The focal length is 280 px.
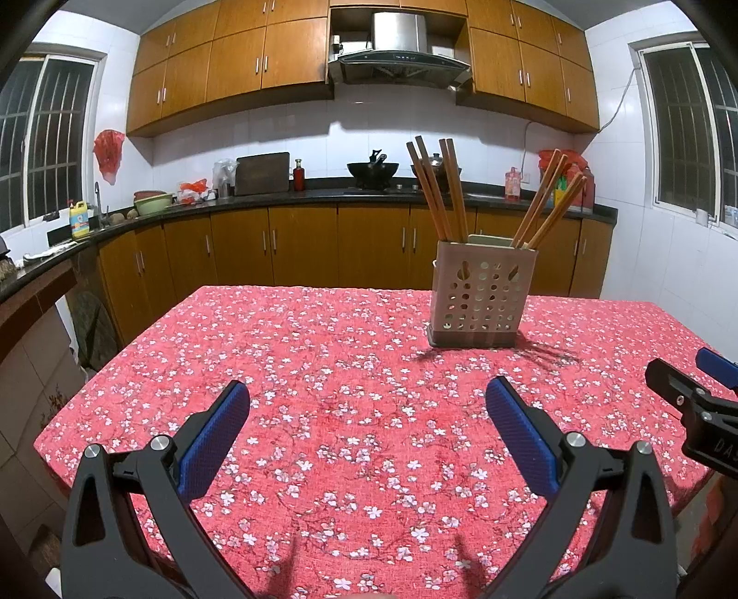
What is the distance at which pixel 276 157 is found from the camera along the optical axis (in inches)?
69.67

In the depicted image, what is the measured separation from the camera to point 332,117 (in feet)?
5.595

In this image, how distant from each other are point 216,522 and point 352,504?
105 mm

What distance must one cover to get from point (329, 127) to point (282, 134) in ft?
1.125

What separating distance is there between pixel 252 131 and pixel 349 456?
2210mm

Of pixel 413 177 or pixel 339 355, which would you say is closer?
pixel 339 355

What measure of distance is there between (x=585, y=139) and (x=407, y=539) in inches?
105.59

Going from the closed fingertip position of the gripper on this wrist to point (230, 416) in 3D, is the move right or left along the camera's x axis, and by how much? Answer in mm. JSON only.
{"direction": "left", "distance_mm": 49}

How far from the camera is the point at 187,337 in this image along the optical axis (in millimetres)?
369

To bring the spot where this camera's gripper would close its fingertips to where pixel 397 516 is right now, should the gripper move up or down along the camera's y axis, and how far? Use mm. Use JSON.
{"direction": "down", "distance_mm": 122}

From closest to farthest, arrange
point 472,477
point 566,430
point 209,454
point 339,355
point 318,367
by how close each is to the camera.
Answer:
point 209,454
point 472,477
point 566,430
point 318,367
point 339,355

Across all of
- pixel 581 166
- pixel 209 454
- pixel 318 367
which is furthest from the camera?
pixel 581 166

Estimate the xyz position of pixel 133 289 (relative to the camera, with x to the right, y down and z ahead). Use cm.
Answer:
(-129.1, -5.4, 117.6)

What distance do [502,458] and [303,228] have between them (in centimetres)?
143.4

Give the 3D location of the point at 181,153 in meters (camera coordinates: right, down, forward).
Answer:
(-1.527, -1.197, 1.730)

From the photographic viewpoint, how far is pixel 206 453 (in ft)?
0.220

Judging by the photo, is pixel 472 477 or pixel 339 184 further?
pixel 339 184

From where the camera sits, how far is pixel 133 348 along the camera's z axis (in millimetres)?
327

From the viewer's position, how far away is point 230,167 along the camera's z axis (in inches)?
68.02

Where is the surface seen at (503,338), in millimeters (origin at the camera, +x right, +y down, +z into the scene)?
(190, 55, 365)

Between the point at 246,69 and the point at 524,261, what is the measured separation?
192.5 cm

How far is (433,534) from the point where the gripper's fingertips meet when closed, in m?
0.138

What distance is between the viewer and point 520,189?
1.885 metres

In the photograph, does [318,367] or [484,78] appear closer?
[318,367]

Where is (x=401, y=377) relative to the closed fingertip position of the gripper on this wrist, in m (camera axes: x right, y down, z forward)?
(0.039, 0.054, 0.184)

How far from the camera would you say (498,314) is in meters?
0.351

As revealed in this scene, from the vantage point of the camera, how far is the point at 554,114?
1.382 m
